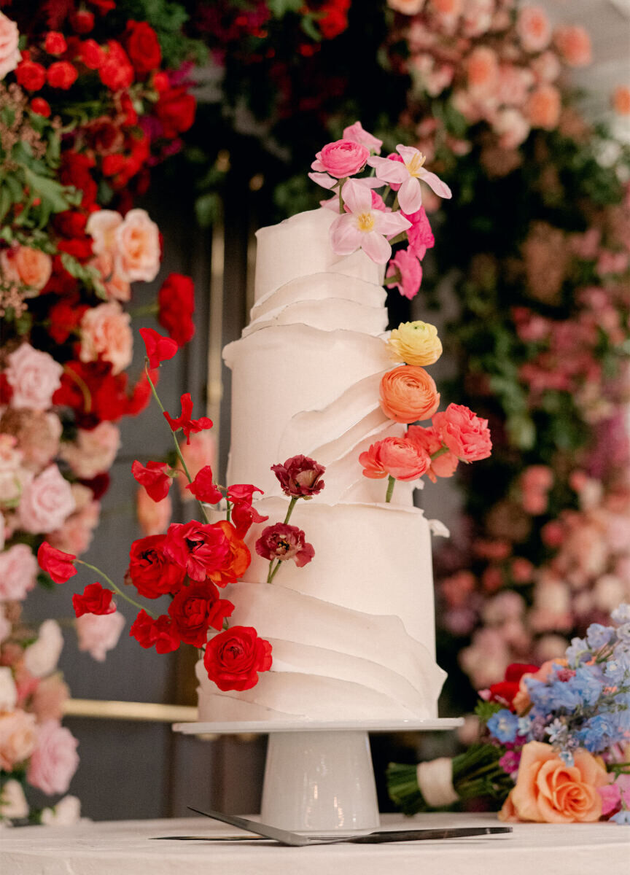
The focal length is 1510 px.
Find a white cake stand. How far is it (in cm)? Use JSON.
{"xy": [320, 767], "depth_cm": 154.6}
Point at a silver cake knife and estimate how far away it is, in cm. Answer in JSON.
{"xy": [351, 839], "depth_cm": 139.9}
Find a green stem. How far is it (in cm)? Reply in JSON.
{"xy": [174, 439], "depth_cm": 153.3}
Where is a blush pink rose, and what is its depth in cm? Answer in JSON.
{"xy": [53, 758], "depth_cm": 196.3}
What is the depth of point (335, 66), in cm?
252.1
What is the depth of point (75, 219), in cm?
202.0
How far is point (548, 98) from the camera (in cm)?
261.9
